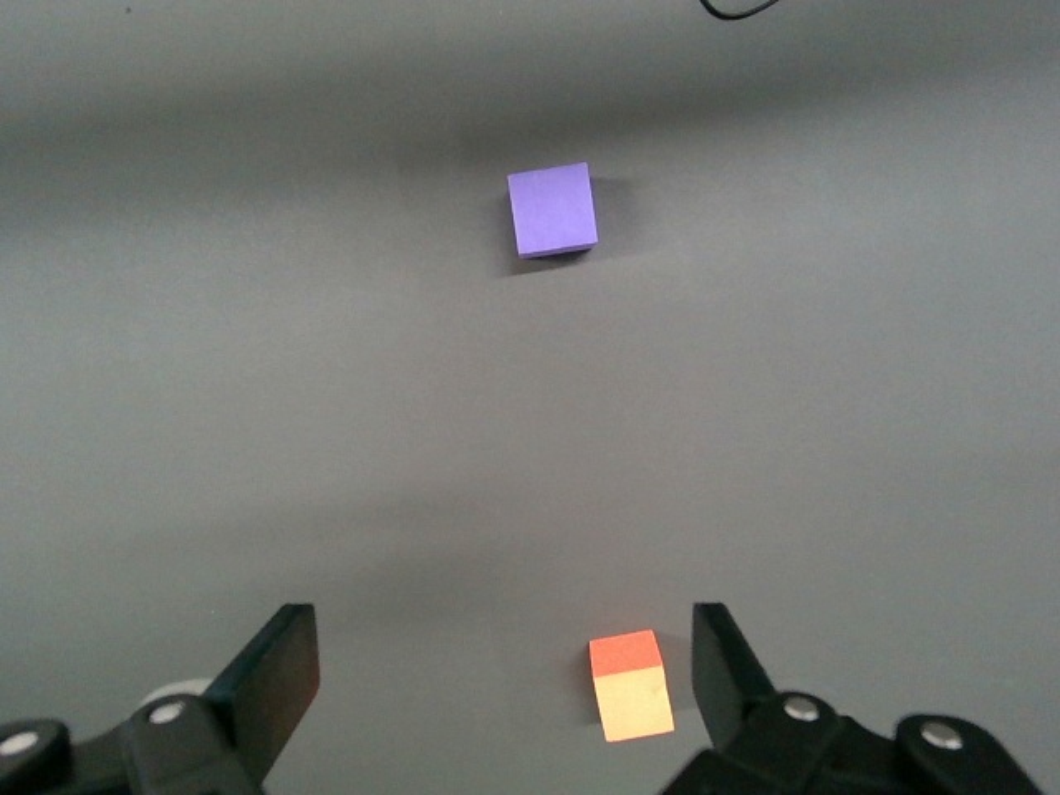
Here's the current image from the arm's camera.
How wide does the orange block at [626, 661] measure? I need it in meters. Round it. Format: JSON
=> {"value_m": 0.06}
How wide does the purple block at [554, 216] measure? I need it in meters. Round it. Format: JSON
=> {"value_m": 0.06}
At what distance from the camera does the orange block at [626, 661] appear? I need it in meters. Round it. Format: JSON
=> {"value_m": 0.56}
